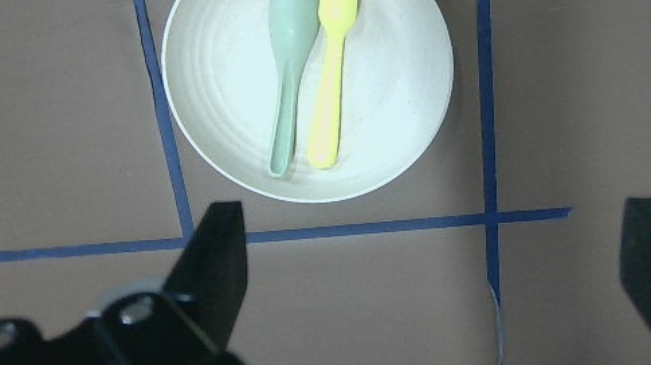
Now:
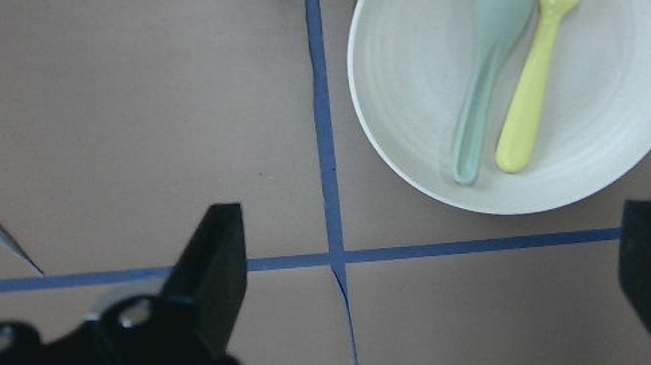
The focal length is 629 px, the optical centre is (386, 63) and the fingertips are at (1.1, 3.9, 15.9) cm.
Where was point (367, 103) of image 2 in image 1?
[189, 112]
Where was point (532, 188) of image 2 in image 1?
[338, 180]
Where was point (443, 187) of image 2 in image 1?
[261, 181]
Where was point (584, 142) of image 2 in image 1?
[381, 141]
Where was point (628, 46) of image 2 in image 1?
[405, 58]
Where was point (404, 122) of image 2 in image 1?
[227, 127]
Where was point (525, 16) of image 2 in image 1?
[312, 37]
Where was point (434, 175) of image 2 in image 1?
[254, 171]
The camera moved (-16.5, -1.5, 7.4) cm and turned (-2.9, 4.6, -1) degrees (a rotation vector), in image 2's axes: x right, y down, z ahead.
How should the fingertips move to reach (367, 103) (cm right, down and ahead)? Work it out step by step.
Match in image 1: (189, 112)
Lens distortion: small
Corrected for the turn = (189, 112) rotated by (2.9, -4.6, 1) degrees = (132, 77)
Shift in x = 132 − 367 = -235 px
Pixels from centre = 132 − 386 = -254 px
Depth = (focal length × move right − pixels from centre × move ahead) ÷ shift = (629 × (-16.5) − (-254) × 7.4) ÷ (-235) = (-10378.5 − (-1879.6)) ÷ (-235) = -8498.9 ÷ (-235) = 36.2 cm
Right of the camera = (x − centre x) × depth ÷ focal length = (367 − 386) × 36.2 ÷ 629 = -1.1 cm
Down from the camera = (y − centre y) × depth ÷ focal length = (103 − 63) × 36.2 ÷ 629 = 2.3 cm
From the fingertips = (right, down, depth) − fingertips = (-1.1, 2.3, 36.2) − (1.1, 3.9, 15.9) = (-2.2, -1.6, 20.3) cm
Would the fingertips close on that exact spot? no
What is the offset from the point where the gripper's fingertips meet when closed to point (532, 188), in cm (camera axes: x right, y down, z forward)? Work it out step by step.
Match in image 1: (338, 180)
Lens distortion: small
Corrected for the turn = (338, 180) rotated by (2.9, -4.6, 1) degrees = (286, 147)
Shift in x = 286 − 532 = -246 px
Pixels from centre = 286 − 386 = -100 px
Depth = (focal length × move right − pixels from centre × move ahead) ÷ shift = (629 × (-16.5) − (-100) × 7.4) ÷ (-246) = (-10378.5 − (-740)) ÷ (-246) = -9638.5 ÷ (-246) = 39.2 cm
Right of the camera = (x − centre x) × depth ÷ focal length = (532 − 386) × 39.2 ÷ 629 = 9.1 cm
Down from the camera = (y − centre y) × depth ÷ focal length = (188 − 63) × 39.2 ÷ 629 = 7.8 cm
From the fingertips = (right, down, depth) − fingertips = (9.1, 7.8, 39.2) − (1.1, 3.9, 15.9) = (8.0, 3.9, 23.3) cm
Would the fingertips close on that exact spot? no
